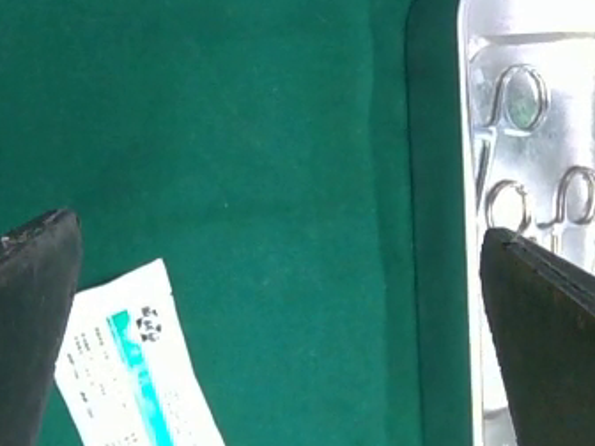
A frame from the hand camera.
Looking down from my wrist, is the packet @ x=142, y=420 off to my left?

Yes

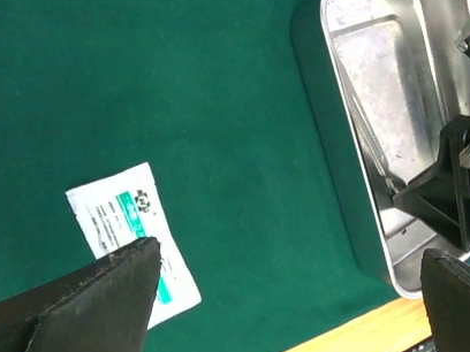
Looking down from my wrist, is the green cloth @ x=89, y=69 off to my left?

Yes

